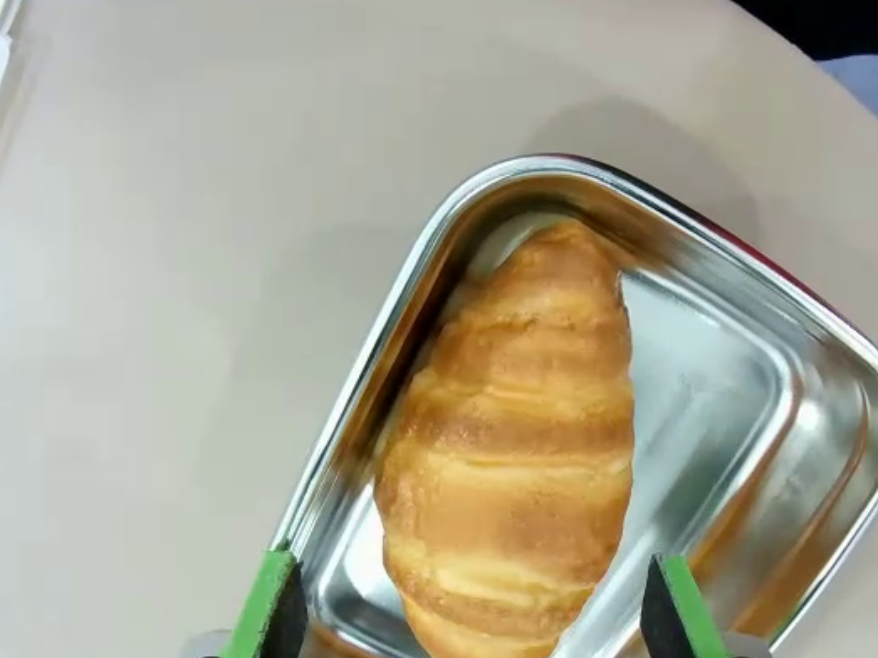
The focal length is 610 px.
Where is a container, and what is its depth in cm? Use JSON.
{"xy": [808, 432], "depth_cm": 16.0}
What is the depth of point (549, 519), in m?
0.141
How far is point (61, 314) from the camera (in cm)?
18.7
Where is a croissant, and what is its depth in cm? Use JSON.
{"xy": [512, 449], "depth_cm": 14.0}
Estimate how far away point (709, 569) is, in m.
0.176
